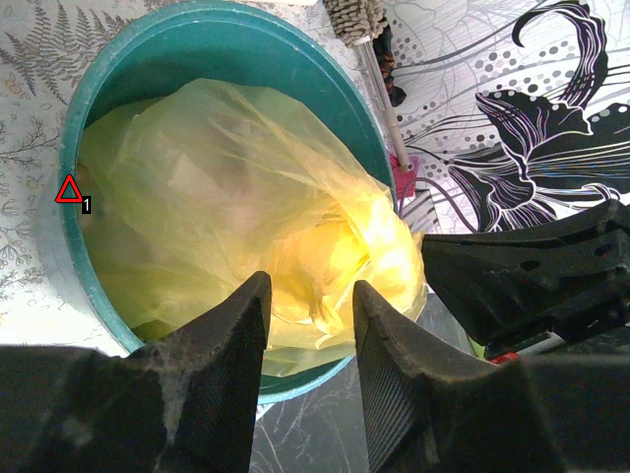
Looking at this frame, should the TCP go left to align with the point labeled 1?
yes

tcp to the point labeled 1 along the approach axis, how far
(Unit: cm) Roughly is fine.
3 cm

